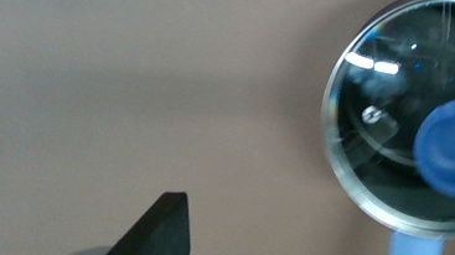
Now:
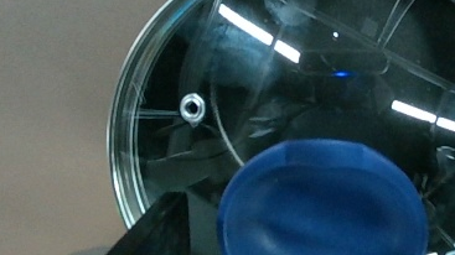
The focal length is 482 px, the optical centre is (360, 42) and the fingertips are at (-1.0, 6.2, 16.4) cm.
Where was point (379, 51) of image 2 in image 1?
[445, 47]
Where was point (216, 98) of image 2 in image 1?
[382, 104]
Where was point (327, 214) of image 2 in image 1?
out of view
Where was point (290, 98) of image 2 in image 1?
[419, 91]
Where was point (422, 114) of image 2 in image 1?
out of view
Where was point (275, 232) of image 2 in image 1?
[446, 155]
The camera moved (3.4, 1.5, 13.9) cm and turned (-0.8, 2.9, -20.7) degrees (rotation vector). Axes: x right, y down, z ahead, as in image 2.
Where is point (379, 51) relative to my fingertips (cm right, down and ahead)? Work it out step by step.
Match in image 1: (445, 47)
Lens distortion: small
Without the rotation = (445, 47) rotated by (0.8, -2.9, 20.7) degrees = (415, 66)
Disparity in x = 415 − 379 = 36 px
Pixels from centre = 415 − 360 = 55 px
Depth = (focal length × move right − pixels from centre × move ahead) / disparity = (482 × 3.4 − 55 × 13.9) / 36 = (1638.8 − 764.5) / 36 = 874.3 / 36 = 24.3 cm
Right of the camera = (x − centre x) × depth / focal length = (379 − 360) × 24.3 / 482 = 1.0 cm
Down from the camera = (y − centre y) × depth / focal length = (51 − 42) × 24.3 / 482 = 0.5 cm
Offset = (right, down, depth) − fingertips = (1.0, 0.5, 24.3) − (-1.0, 6.2, 16.4) = (2.0, -5.7, 7.9) cm
Would the fingertips close on that exact spot? no
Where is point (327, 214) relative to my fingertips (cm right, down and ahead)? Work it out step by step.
Match in image 1: out of view, so can't triangulate
Estimated depth ≈ 15.1 cm
Right of the camera = (x − centre x) × depth / focal length = (327 − 360) × 15.1 / 482 = -1.0 cm
Down from the camera = (y − centre y) × depth / focal length = (214 − 42) × 15.1 / 482 = 5.4 cm
Offset = (right, down, depth) − fingertips = (-1.0, 5.4, 15.1) − (-1.0, 6.2, 16.4) = (0.0, -0.8, -1.3) cm
Would the fingertips close on that exact spot? yes
